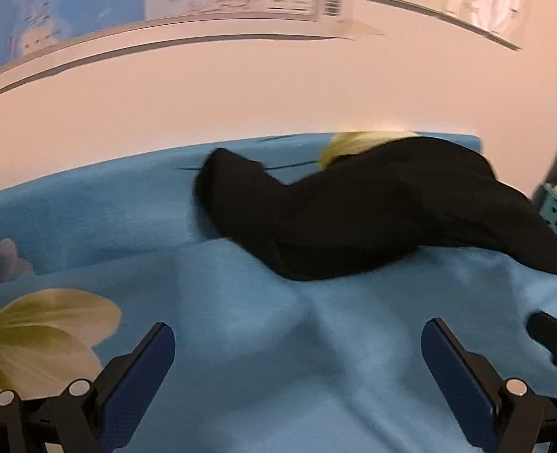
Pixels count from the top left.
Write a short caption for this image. A robot gripper faces a rumpled black cloth on blue floral bedding.
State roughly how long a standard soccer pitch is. A standard soccer pitch is roughly 105 meters long.
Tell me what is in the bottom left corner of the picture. It is a dark gripper finger with metal screws, in front of a pale yellow flower print.
Give the depth of the blue sheet at (x=345, y=393) relative to the camera. A rough figure will do. 15 centimeters.
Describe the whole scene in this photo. A crumpled piece of black fabric lies on a blue sheet decorated with pale yellow flowers. Behind it is a pale wall with pictures or posters partly visible at the top. Dark gripper fingers reach in from the bottom corners.
